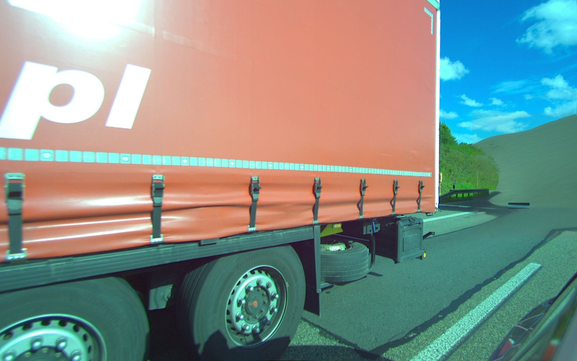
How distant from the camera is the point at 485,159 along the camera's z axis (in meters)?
14.2

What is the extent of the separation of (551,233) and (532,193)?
5438 mm

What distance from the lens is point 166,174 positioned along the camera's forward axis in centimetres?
215

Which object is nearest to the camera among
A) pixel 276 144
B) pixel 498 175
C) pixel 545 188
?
pixel 276 144

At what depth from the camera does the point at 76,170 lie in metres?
1.75

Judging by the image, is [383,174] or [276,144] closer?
[276,144]

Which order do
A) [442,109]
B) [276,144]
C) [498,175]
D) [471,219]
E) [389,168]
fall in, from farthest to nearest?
1. [498,175]
2. [471,219]
3. [442,109]
4. [389,168]
5. [276,144]

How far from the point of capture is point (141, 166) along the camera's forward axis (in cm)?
180

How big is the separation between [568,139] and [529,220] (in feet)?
17.7

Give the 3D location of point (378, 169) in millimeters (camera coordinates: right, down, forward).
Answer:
(961, -75, 3044)

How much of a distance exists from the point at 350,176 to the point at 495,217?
1098 centimetres

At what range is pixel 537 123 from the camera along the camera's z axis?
13.9 metres

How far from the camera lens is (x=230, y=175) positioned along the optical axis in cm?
240

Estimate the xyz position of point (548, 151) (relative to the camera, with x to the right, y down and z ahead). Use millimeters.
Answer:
(11527, -1058, 13010)

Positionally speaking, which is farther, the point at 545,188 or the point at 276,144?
the point at 545,188

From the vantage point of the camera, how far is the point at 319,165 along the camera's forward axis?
9.49 feet

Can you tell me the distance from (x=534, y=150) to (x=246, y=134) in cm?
1715

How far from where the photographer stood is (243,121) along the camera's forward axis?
206 cm

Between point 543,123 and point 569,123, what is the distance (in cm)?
86

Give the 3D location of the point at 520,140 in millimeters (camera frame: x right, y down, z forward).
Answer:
(10252, -1553, 12994)

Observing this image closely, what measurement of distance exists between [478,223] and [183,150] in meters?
10.7

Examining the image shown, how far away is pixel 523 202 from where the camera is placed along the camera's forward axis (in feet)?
41.4
